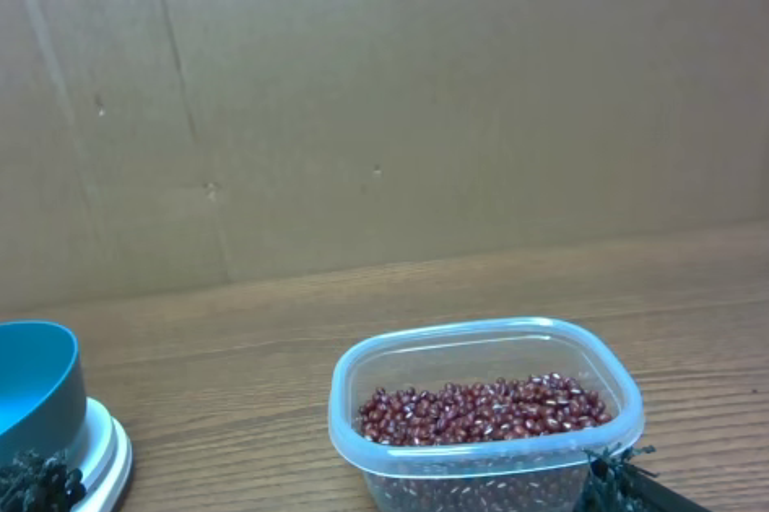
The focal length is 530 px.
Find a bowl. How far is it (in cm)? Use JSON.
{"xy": [491, 485], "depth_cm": 25.9}
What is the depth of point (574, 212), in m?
0.60
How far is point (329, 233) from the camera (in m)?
0.62
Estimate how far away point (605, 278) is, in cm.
51.9
